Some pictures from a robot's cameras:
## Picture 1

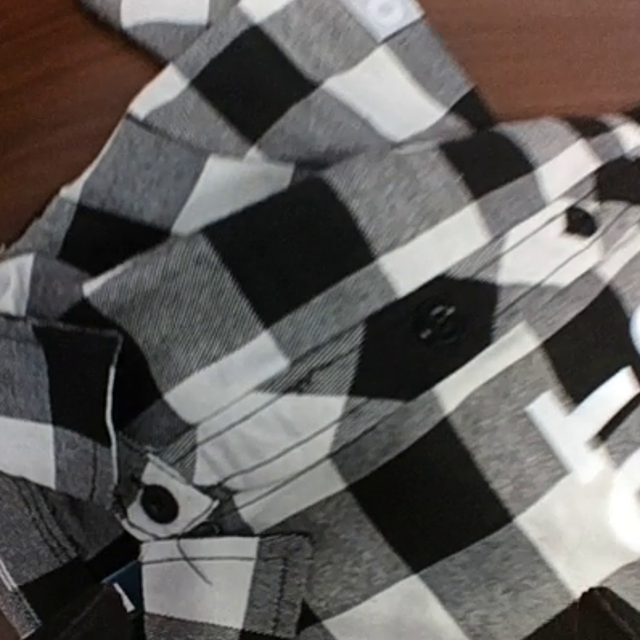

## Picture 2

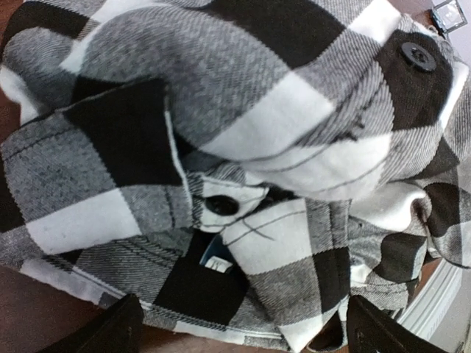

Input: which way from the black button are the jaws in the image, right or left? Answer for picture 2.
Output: left
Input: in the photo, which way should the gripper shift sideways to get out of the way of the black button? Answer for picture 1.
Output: left
